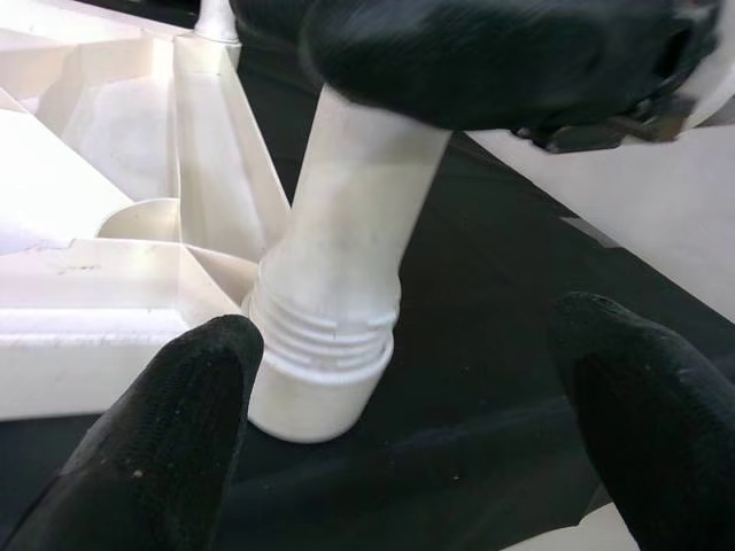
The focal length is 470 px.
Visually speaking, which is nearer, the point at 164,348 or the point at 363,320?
the point at 164,348

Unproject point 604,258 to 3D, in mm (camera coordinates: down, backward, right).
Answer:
(-18, -486, 247)

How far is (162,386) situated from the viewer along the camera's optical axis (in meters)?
0.071

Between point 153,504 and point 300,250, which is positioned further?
point 300,250

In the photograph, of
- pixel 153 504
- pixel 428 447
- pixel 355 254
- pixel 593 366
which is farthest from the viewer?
pixel 428 447

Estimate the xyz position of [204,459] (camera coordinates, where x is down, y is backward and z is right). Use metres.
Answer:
(0.026, -0.067, -0.023)

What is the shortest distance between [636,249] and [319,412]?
539 millimetres

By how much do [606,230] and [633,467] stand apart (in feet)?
2.013

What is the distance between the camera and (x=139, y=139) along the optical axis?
0.302m

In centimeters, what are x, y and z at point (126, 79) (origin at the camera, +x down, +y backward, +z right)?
(-15.2, -36.0, -18.6)

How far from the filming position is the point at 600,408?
0.079 metres

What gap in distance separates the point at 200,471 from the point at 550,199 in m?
0.590

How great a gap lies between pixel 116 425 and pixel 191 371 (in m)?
0.014

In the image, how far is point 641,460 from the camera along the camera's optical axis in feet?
0.228

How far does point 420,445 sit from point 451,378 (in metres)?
0.049

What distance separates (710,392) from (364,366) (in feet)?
0.409

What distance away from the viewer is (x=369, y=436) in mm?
211

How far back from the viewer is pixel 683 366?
0.219 ft

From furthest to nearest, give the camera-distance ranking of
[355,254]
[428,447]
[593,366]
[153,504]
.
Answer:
[428,447] → [355,254] → [593,366] → [153,504]

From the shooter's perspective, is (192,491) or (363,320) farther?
(363,320)

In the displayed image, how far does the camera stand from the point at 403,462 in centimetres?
21.4

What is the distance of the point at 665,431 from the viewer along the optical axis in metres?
0.065

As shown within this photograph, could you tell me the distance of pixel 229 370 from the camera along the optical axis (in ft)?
0.256
